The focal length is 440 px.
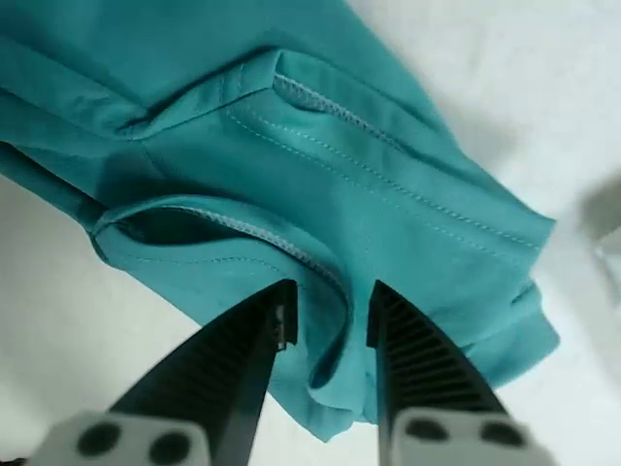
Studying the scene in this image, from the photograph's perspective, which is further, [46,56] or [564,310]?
[564,310]

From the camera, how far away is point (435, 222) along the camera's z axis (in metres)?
0.15

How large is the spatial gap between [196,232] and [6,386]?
0.15 meters

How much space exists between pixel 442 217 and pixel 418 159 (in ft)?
0.07

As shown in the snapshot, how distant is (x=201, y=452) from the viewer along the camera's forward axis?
7.0 cm

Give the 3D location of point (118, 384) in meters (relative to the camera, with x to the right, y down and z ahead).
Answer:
(-0.100, 0.075, 0.217)

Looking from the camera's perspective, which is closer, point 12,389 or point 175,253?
point 175,253

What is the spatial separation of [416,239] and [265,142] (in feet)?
0.21

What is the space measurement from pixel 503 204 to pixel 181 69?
0.380ft

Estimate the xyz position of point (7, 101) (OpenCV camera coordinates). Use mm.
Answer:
(-106, -45, 147)

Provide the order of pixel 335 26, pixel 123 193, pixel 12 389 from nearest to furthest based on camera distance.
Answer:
pixel 335 26 → pixel 123 193 → pixel 12 389

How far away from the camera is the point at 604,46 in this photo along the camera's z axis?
0.436 feet

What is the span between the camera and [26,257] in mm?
184

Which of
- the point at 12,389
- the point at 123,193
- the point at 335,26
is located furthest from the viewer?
the point at 12,389

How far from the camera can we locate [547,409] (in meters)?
0.21

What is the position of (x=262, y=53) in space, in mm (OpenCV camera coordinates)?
(-18, -56, 138)

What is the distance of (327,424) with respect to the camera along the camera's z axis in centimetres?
19.3

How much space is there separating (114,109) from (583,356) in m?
0.21

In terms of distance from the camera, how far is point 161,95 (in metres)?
0.14

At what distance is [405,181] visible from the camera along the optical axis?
148 mm

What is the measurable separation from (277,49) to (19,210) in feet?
0.40

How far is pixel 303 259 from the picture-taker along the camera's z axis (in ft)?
0.51
